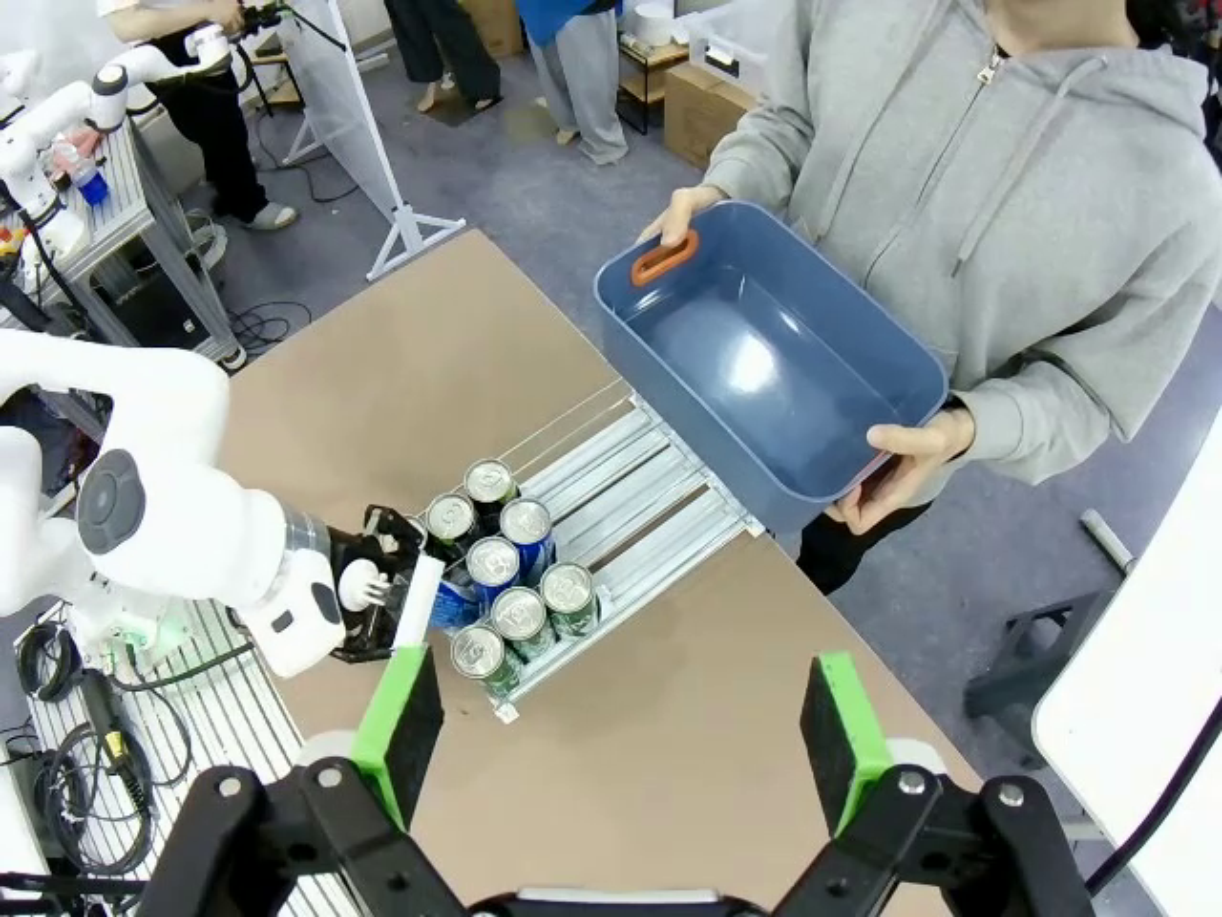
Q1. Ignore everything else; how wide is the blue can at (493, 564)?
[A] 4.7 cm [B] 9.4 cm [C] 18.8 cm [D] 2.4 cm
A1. [A]

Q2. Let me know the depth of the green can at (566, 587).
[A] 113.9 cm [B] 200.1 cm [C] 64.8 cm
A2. [C]

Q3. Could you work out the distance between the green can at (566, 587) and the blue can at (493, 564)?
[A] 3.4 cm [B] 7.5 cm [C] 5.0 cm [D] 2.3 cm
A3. [B]

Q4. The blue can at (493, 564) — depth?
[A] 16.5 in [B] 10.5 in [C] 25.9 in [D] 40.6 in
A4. [C]

